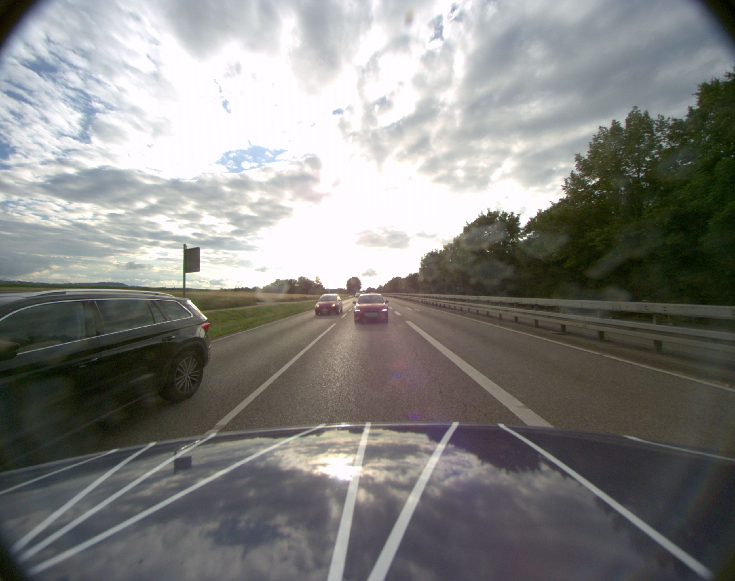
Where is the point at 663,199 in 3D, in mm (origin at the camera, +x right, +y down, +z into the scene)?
(17283, -5492, 15133)

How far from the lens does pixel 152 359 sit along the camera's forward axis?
3.29m

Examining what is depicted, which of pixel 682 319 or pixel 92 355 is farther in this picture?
pixel 682 319

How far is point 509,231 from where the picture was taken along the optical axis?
36881mm

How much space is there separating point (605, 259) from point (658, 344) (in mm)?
15052

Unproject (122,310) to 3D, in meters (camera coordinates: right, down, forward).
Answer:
(-3.07, 0.22, 3.21)

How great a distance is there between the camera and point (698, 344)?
14.6ft

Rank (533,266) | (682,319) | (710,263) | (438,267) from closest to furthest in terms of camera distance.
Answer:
(682,319)
(710,263)
(533,266)
(438,267)

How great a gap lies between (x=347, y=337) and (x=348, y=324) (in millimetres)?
3667

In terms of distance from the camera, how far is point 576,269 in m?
22.1

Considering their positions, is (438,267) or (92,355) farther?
(438,267)

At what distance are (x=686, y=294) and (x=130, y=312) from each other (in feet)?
81.3

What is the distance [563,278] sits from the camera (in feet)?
80.0

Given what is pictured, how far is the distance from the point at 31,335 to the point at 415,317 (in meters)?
15.0

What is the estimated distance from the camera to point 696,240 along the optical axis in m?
13.8

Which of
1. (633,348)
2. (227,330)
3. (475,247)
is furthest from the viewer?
(475,247)

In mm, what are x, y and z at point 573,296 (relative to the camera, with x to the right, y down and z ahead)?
(18704, 302, 23603)

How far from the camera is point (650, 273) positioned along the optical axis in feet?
58.2

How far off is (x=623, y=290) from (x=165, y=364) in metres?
27.2

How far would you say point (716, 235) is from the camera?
489 inches

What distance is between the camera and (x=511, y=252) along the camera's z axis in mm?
33717

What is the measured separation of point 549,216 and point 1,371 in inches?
977
